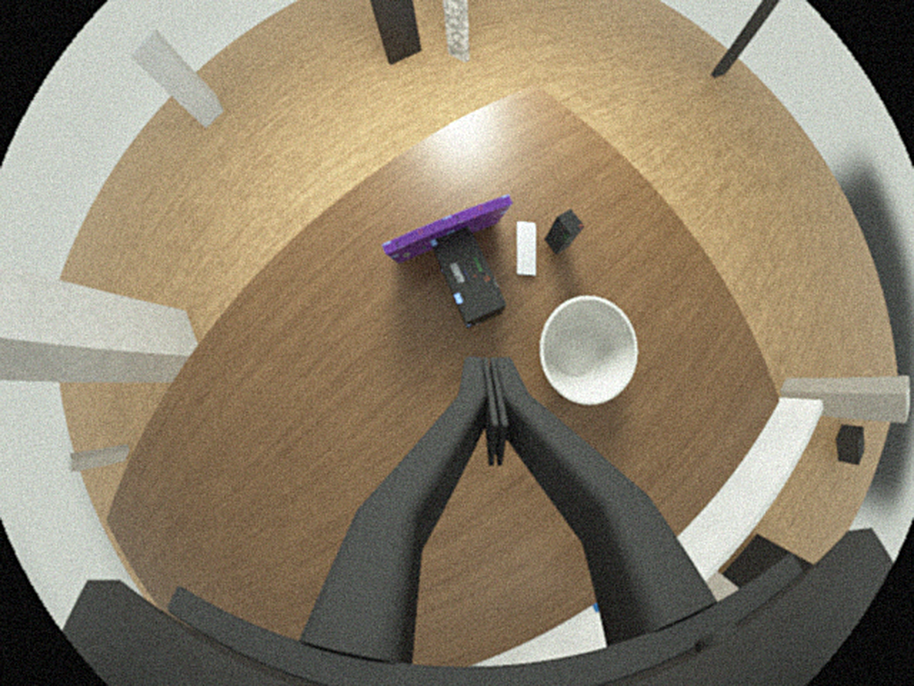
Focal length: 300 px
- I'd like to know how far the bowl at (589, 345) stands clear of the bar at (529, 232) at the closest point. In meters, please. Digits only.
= 0.066
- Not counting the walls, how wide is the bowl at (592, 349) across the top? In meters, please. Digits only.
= 0.115
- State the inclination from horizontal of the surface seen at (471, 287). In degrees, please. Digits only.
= 0
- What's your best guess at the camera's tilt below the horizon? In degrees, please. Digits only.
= 85
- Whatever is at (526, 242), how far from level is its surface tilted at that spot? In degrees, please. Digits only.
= 0
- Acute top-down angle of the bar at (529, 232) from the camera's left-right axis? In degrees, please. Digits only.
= 87
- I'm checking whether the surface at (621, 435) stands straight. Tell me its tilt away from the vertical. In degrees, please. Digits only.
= 90
